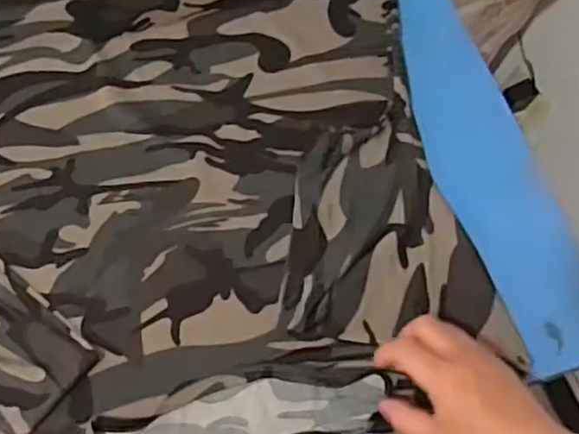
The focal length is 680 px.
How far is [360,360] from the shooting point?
21.89 inches

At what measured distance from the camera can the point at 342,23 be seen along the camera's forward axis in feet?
2.164

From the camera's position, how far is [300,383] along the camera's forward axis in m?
0.547

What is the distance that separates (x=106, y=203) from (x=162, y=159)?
6.3cm

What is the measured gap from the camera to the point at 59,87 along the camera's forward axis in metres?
0.588

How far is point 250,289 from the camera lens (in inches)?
22.29

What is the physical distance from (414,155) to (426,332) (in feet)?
0.591

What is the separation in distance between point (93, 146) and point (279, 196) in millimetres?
169

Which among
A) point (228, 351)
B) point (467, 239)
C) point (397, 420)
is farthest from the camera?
point (467, 239)

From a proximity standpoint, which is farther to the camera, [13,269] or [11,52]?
[11,52]

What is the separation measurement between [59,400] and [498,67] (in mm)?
870

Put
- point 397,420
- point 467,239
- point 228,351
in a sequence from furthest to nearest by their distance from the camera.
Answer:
point 467,239 > point 228,351 > point 397,420

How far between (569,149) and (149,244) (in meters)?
0.735

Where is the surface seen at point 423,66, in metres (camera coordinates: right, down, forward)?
(0.121, -0.141, 0.663)

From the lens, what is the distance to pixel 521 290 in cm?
61.4

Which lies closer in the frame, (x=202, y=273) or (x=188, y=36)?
(x=202, y=273)

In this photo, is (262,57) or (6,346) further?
(262,57)

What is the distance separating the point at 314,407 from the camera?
54.2 centimetres

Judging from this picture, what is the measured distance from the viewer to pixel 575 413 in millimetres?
1277

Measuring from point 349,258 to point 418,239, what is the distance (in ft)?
0.202

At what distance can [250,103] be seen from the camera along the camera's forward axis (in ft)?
2.029

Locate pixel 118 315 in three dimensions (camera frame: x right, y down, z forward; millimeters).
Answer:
(-138, 80, 535)

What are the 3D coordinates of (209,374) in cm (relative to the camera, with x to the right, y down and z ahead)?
(-6.5, 12.5, 53.9)
